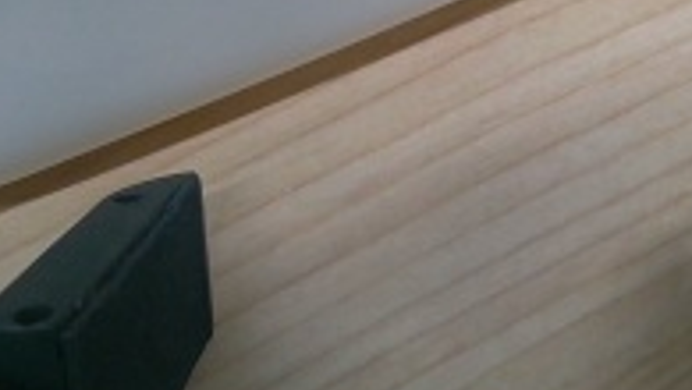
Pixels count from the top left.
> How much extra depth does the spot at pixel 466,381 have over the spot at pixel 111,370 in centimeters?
The depth of the spot at pixel 466,381 exceeds that of the spot at pixel 111,370 by 3.2 cm.
